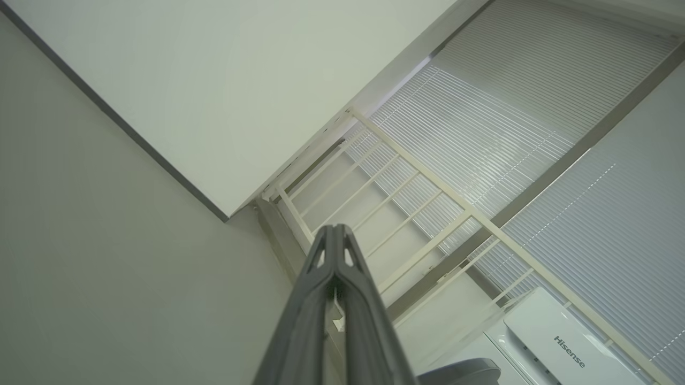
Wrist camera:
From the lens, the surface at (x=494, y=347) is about 42.6 centimeters away.
